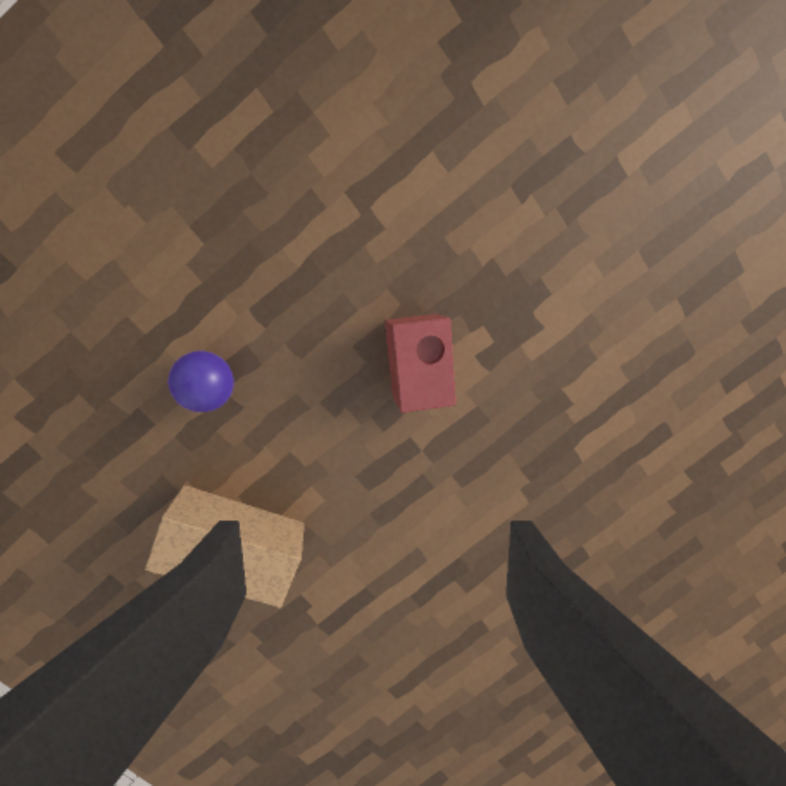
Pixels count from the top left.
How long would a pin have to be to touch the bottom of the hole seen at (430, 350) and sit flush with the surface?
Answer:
8 millimetres.
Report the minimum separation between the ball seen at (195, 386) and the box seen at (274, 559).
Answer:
69 millimetres.
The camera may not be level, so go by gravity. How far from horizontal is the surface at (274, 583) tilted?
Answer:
0°.
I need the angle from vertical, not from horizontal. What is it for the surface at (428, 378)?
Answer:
90°.
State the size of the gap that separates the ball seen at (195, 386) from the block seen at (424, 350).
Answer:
114 millimetres.
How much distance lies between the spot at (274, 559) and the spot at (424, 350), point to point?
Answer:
182 millimetres.
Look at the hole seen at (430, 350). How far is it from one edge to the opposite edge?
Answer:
19 millimetres.
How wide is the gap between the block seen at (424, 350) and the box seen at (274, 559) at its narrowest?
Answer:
127 millimetres.
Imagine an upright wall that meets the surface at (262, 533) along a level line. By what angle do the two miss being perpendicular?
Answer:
90°.
